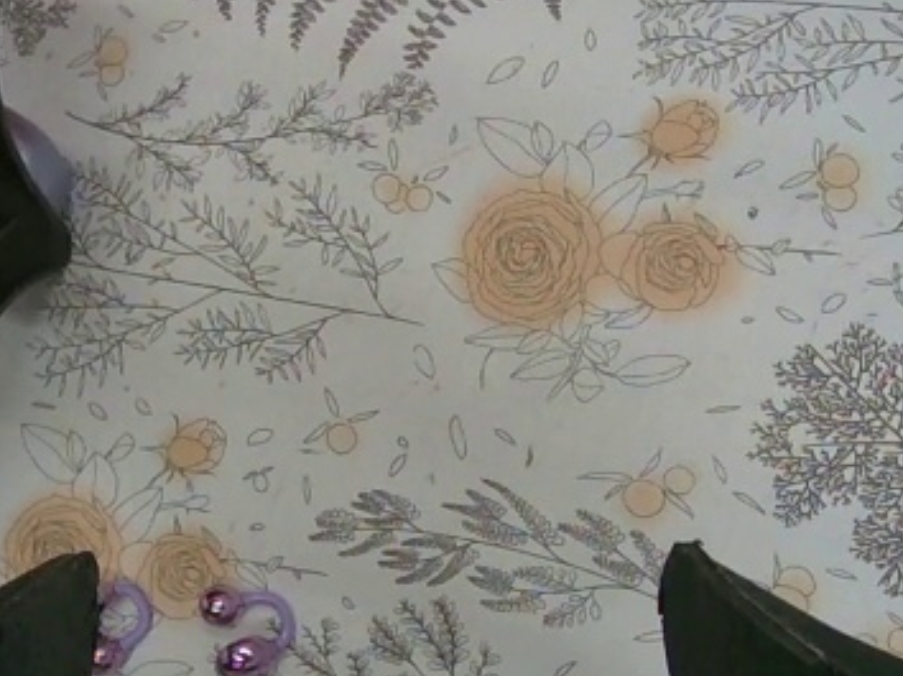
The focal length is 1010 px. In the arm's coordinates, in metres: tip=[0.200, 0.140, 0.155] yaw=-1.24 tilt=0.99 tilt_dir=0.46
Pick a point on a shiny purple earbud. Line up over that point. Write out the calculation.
Shiny purple earbud: at (118, 639)
Going straight down, the gripper lands at: (488, 564)
Error right in the picture ≈ -0.113 m
Error up in the picture ≈ -0.022 m
Picture right, in the arm's axes = (cos(yaw), sin(yaw)) = (cos(-1.24), sin(-1.24)) = (0.325, -0.946)
Picture up, in the arm's axes = (-sin(yaw), cos(yaw)) = (0.946, 0.325)
Move = error right × picture right + error up × picture up = -0.113 × (0.325, -0.946) + (-0.022) × (0.946, 0.325) = (-0.058, 0.100) m
Target = tip + move = (0.200, 0.140) + (-0.058, 0.100) = (0.142, 0.240) m
Length of the move = √((-0.058)² + 0.100²) = 0.116 m
Lined up before the move (within 0.02 m)? 0.116 ≥ 0.02, so no
